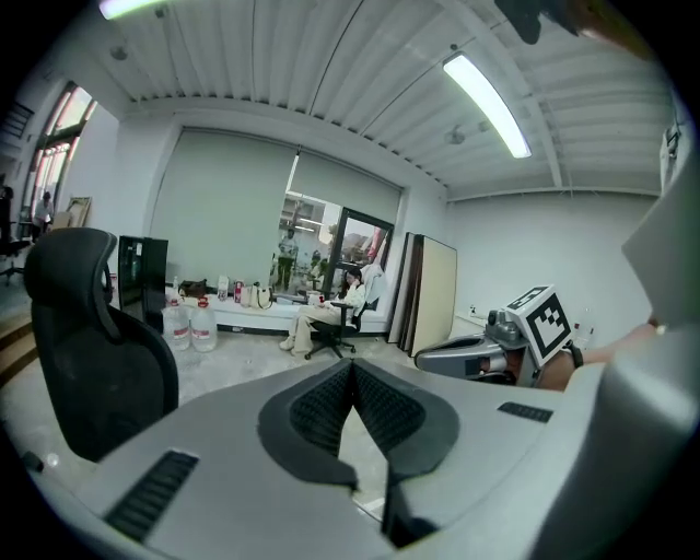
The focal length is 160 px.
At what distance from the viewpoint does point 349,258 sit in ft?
8.584

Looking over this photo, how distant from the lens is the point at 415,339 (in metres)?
2.316

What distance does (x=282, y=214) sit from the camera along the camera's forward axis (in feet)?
6.766

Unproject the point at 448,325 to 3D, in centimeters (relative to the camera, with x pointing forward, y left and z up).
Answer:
(263.9, -177.5, -84.4)

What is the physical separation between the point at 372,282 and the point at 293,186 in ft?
5.445

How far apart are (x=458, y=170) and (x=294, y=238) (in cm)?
279.4

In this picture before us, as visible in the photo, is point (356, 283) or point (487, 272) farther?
point (487, 272)

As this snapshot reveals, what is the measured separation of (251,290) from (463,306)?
3.305 meters

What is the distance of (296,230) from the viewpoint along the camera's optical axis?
219.4 centimetres

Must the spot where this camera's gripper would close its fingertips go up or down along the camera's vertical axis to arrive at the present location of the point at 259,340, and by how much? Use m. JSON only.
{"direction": "down", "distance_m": 0.734}

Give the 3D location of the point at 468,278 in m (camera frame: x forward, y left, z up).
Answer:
(2.522, -2.075, -0.003)

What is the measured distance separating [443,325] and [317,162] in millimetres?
3271

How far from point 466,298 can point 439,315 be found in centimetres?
60.6

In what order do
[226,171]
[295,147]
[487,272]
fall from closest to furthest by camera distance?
[226,171], [295,147], [487,272]

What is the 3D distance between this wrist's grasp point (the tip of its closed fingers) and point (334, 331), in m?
1.774

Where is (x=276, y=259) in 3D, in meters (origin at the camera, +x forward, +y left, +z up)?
(2.154, 1.005, 0.254)

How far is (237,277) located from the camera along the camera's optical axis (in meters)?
1.935

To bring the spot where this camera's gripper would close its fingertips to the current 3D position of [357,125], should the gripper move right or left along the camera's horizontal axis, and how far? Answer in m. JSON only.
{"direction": "right", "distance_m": 0.093}

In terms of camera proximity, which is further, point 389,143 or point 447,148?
point 389,143

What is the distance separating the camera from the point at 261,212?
1.919 m

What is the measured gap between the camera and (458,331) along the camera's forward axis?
206.1 cm

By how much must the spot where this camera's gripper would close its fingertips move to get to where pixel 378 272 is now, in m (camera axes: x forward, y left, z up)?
(1.834, -0.342, 0.117)

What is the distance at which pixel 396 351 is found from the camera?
2.376 m

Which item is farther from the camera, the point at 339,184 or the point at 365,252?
the point at 365,252

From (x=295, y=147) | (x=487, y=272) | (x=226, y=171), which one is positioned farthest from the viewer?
(x=487, y=272)

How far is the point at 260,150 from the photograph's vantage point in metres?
1.728

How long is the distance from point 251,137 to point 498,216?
3.890 metres
